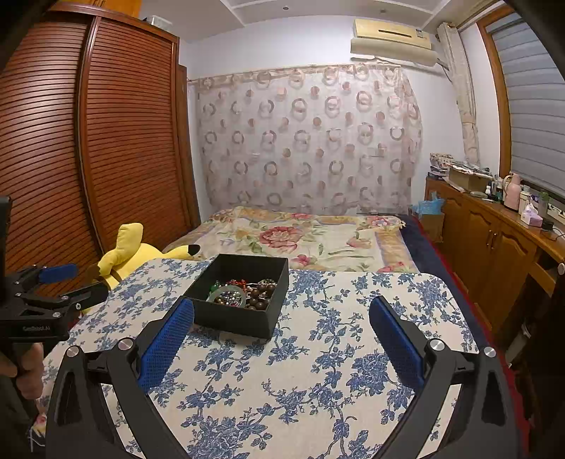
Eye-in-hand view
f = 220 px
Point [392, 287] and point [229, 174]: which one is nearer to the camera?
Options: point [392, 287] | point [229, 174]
point [392, 287]
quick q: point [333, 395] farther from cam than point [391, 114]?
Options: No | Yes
No
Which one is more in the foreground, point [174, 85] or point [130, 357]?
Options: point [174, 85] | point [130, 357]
point [130, 357]
